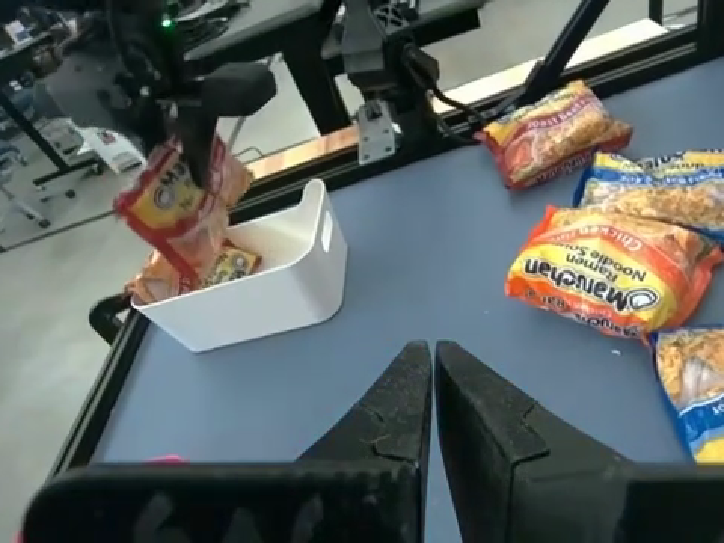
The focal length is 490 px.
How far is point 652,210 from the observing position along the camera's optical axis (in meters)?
0.372

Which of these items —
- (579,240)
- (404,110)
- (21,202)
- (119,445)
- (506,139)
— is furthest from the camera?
(21,202)

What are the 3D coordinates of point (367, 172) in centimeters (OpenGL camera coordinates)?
(0.8, 12.9, -64.0)

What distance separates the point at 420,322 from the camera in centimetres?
42.3

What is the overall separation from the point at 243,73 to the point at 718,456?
391 mm

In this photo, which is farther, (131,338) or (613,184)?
(131,338)

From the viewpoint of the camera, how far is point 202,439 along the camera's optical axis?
1.387 feet

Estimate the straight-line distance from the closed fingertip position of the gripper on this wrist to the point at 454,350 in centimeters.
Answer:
1.1

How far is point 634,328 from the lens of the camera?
1.016ft

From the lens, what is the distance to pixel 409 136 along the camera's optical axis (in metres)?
0.616

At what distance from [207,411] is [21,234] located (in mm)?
3930

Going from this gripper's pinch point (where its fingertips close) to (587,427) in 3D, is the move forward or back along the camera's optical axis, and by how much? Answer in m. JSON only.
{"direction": "forward", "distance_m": 0.193}

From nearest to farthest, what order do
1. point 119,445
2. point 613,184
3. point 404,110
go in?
point 613,184, point 119,445, point 404,110

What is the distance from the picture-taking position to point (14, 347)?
8.059 ft

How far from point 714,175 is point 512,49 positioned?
262.2 centimetres

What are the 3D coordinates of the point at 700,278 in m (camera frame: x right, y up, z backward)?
(0.240, -0.005, -0.331)

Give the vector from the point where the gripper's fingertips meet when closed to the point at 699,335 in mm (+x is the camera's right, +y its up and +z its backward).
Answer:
(193, -20, -180)

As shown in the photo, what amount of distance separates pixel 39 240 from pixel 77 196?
503 millimetres

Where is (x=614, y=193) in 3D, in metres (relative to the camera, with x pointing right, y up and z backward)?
(0.215, 0.066, -0.404)

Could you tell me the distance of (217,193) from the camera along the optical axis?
0.462 m

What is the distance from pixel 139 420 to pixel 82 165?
13.450 feet

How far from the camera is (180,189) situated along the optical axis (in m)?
0.436

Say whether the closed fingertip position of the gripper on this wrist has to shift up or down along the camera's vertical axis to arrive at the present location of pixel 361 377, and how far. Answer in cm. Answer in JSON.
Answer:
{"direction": "down", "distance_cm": 6.8}

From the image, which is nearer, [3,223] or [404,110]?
[404,110]

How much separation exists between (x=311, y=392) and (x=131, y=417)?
19.3 cm

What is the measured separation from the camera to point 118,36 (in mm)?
345

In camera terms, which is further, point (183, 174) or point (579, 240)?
point (183, 174)
